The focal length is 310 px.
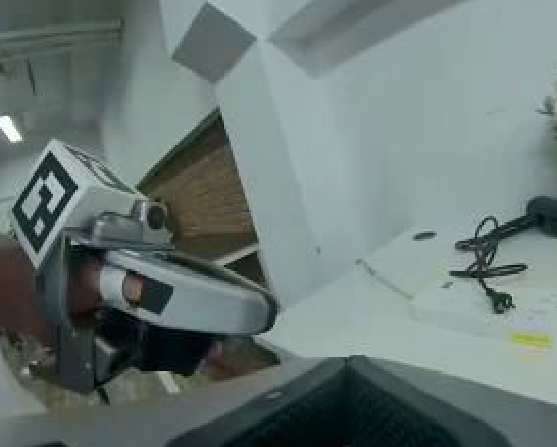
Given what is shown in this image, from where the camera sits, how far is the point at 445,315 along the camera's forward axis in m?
0.385

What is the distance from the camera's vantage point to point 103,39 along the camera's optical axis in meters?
2.879

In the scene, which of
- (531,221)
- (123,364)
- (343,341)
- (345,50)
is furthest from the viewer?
(345,50)

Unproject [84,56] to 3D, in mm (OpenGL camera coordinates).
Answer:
(-2645, 2102, -3590)

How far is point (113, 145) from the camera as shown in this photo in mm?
4614

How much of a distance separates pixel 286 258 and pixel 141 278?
3.553ft

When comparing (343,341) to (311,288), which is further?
(311,288)

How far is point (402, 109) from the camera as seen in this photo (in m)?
0.813

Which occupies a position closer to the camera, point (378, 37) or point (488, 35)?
point (488, 35)

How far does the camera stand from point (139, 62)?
98.39 inches

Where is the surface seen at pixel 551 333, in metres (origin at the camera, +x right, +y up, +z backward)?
(0.303, -0.135, -0.255)

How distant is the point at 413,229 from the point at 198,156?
5.939 ft

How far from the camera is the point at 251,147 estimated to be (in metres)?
1.215

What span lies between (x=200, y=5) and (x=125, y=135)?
3.181 meters

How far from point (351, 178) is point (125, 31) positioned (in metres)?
2.972

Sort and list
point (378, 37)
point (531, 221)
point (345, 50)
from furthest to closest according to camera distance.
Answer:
point (345, 50), point (378, 37), point (531, 221)

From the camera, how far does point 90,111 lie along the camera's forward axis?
5.181m

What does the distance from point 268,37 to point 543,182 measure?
959 mm

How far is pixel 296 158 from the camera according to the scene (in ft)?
3.372

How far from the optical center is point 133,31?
2.490 meters

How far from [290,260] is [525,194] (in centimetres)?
87.4

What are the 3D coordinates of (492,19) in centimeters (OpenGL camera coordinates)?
(48.1, 48.8, -51.9)
